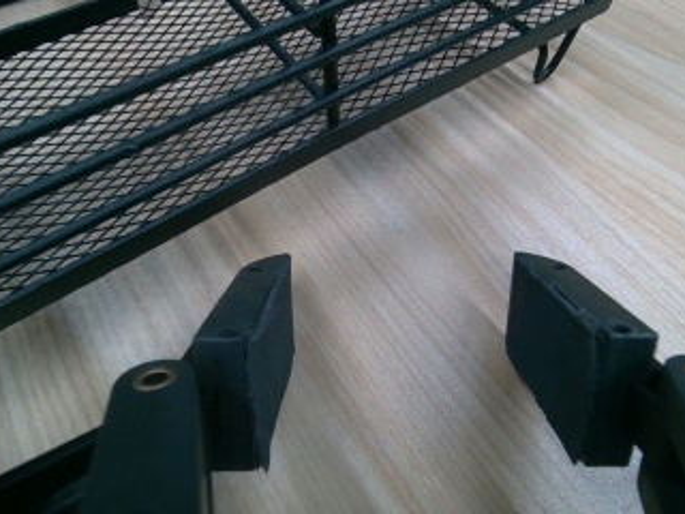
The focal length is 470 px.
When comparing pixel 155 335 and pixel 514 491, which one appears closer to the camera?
pixel 514 491

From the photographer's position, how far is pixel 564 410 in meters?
0.07

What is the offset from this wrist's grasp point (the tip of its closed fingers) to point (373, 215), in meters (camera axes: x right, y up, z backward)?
(-0.005, 0.018, -0.015)

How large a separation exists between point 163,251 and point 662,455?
0.371ft

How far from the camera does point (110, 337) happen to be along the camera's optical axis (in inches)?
4.40

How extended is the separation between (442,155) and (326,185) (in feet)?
0.12

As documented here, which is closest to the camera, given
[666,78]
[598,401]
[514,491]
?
[598,401]

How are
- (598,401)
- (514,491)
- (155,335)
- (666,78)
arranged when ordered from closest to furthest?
(598,401)
(514,491)
(155,335)
(666,78)

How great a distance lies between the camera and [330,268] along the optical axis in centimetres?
11.9

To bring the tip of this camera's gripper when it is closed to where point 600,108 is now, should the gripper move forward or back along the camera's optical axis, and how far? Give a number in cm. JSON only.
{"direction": "forward", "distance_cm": 3.3}

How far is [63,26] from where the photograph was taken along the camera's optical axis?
0.12 m

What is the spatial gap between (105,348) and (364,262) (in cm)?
6.5

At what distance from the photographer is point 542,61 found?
149mm

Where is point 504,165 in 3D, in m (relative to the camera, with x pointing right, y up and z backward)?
(0.047, 0.027, -0.134)

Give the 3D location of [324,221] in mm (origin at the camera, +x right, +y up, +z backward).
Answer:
(-5, 10, -127)

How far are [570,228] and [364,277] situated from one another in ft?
0.19

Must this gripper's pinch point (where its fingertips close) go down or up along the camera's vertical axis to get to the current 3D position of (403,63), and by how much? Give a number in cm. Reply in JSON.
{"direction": "up", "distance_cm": 4.7}

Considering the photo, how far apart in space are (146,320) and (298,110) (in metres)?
0.06

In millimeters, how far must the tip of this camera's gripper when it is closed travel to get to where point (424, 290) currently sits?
7

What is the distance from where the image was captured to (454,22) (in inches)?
6.51

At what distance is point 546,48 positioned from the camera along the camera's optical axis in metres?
0.15

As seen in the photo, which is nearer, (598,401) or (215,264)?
(598,401)

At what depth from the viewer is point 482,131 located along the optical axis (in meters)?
0.14

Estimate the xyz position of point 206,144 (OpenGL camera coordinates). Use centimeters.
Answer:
(-4.1, 3.4, -14.3)

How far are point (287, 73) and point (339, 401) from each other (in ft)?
0.22

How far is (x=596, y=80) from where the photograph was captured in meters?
0.15

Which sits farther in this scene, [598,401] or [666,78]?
[666,78]
